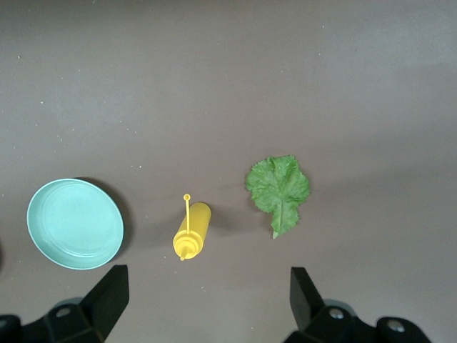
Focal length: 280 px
[request] If both were the same real size, which would look smaller in the photo: the leaf or the yellow squeeze bottle @ column 189, row 239?
[reply] The leaf.
[request] From the camera's spot, on which side of the yellow squeeze bottle @ column 189, row 239 should I tell someone to look for the leaf, right or left?
[reply] Right.
[request] After a quarter turn clockwise, is the leaf above or below the yellow squeeze bottle @ column 189, row 239?
[reply] Below.
[request] If this were one lens of a stereo pair, which would show the smaller disparity between left and right images: the leaf or the yellow squeeze bottle @ column 189, row 239?
[reply] The leaf.
